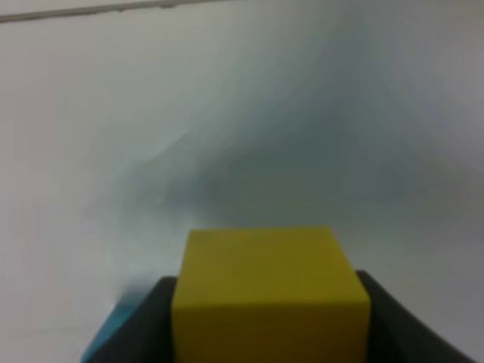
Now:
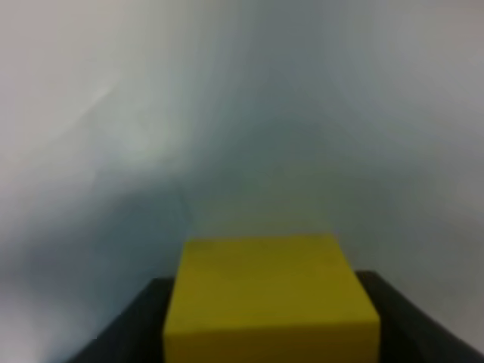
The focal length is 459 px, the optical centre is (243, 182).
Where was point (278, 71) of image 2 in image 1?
[292, 133]
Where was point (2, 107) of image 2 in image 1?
[126, 142]
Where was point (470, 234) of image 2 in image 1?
[412, 248]
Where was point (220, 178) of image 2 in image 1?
[251, 196]
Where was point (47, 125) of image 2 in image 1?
[150, 155]
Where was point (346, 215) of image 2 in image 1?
[330, 228]
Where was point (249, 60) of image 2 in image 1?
[275, 126]
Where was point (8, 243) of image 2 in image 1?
[117, 225]
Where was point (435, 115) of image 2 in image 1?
[390, 168]
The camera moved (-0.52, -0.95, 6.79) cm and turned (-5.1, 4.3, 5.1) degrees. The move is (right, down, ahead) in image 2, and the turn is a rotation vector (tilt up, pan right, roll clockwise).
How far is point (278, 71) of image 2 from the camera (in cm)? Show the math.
Same point in image 1: (292, 133)
Lens distortion: small
Corrected for the turn = (292, 133) rotated by (5.1, -4.3, -5.1) degrees = (251, 89)
Parallax in x = 251 - 278 = -27 px
Pixels from centre = 251 - 243 = 8 px
Depth = (focal length × move right - pixels from centre × move ahead) / parallax = (459 × (-0.52) - 8 × 6.79) / (-27) = (-238.68 - 54.32) / (-27) = -293 / (-27) = 10.9 cm
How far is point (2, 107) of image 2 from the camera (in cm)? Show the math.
Same point in image 1: (126, 142)
Lens distortion: small
Corrected for the turn = (126, 142) rotated by (5.1, -4.3, -5.1) degrees = (82, 112)
Parallax in x = 82 - 2 = 80 px
Pixels from centre = 82 - 243 = -161 px
Depth = (focal length × move right - pixels from centre × move ahead) / parallax = (459 × (-0.52) - (-161) × 6.79) / 80 = (-238.68 - (-1093.19)) / 80 = 854.51 / 80 = 10.7 cm
